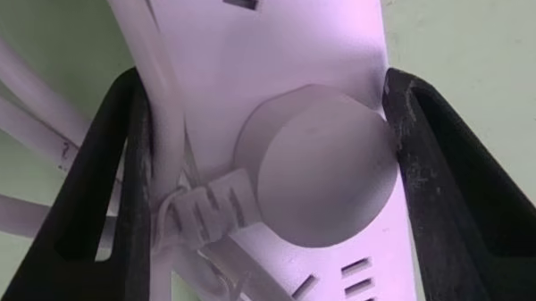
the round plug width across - 34 mm
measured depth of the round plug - 128 mm
